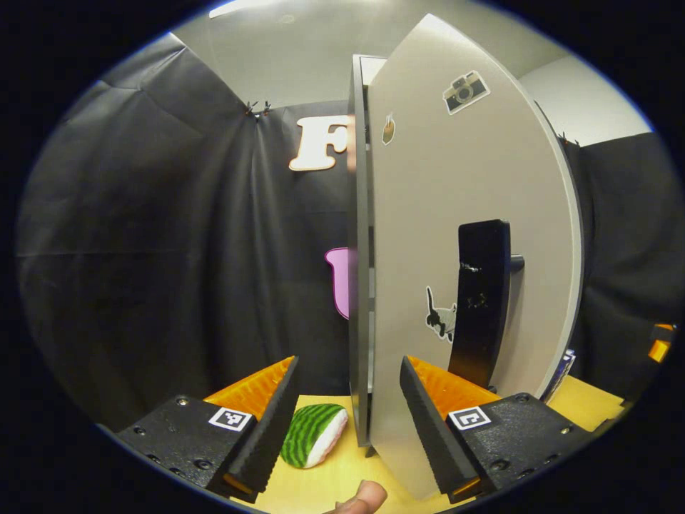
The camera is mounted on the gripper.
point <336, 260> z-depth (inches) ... 30
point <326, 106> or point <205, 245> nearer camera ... point <205, 245>
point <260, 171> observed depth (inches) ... 31
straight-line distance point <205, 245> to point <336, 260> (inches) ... 16
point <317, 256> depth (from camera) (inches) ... 31
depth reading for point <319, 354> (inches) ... 31
